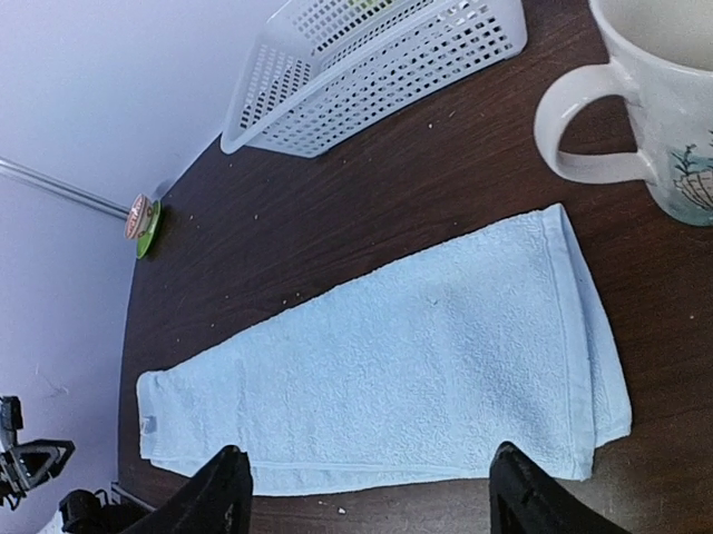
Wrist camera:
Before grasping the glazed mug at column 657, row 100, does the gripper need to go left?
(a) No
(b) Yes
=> (a) No
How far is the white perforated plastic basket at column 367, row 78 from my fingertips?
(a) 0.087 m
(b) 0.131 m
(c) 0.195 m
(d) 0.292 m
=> (d) 0.292 m
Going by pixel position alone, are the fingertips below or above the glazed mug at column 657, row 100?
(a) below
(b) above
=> (a) below
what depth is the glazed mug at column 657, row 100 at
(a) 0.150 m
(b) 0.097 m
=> (b) 0.097 m
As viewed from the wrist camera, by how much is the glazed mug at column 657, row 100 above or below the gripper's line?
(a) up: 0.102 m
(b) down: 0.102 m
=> (a) up: 0.102 m
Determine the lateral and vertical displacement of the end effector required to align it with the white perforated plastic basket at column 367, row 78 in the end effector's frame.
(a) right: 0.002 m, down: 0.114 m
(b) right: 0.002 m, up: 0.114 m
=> (b) right: 0.002 m, up: 0.114 m
